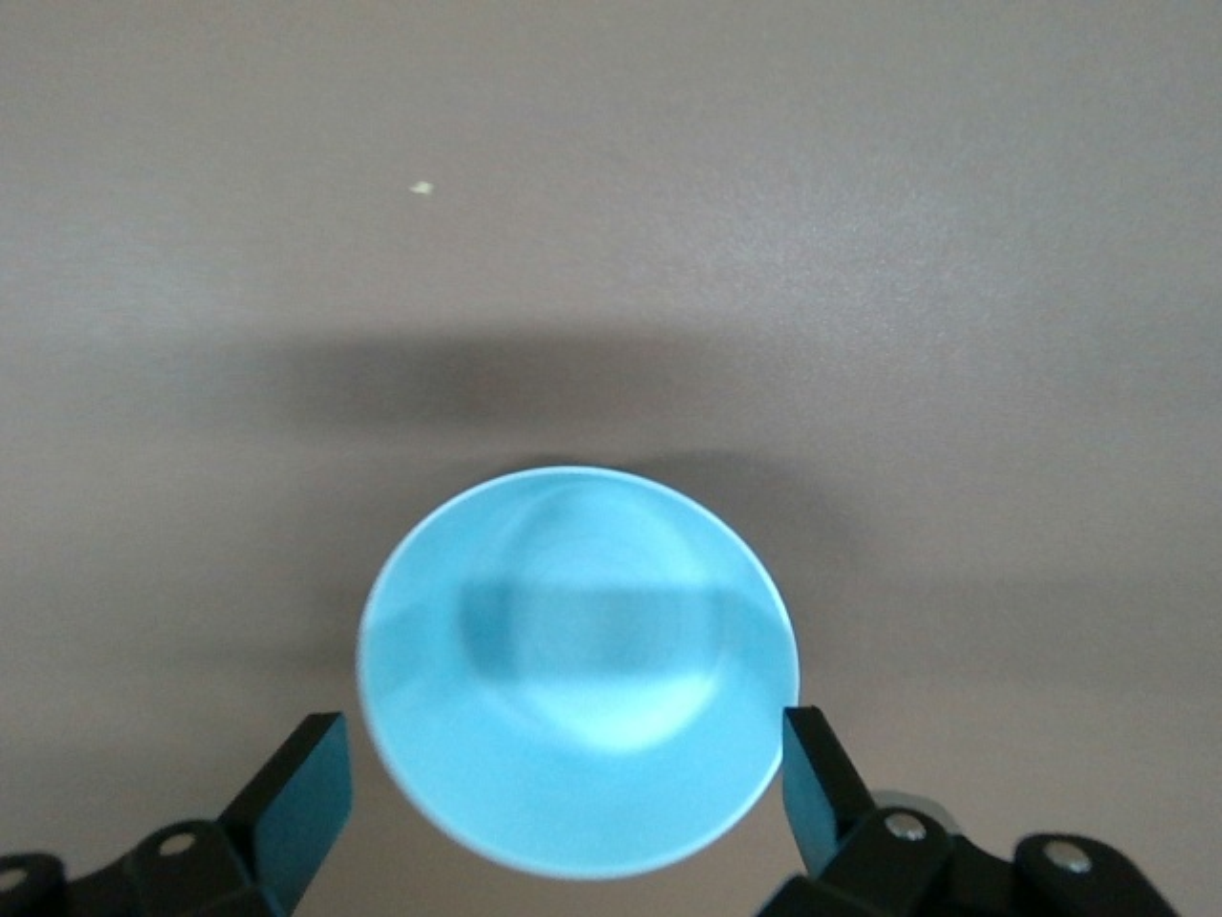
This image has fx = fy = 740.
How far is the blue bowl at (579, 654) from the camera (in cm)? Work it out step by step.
Actual span ≈ 12.0 cm
Edges: (518, 868), (633, 476)
Apparent span = √((633 - 518)² + (868 - 476)²) = 409 px
Depth = focal length · actual span / apparent span = 740 · 12.0 / 409 = 21.7 cm
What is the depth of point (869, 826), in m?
0.11
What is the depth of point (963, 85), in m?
0.20
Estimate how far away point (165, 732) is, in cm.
25.5
